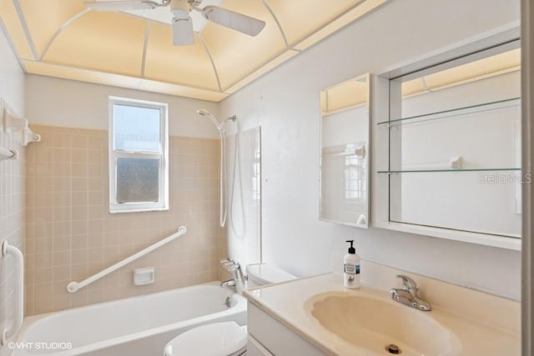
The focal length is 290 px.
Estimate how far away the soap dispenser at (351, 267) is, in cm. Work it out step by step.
Edges: (351, 239), (351, 288)
True span ≈ 22.4 cm
Apparent span = 288 - 239 = 49 px
Distance from the camera = focal length × true span / apparent span = 290 × 22.4 / 49 = 132.6 cm
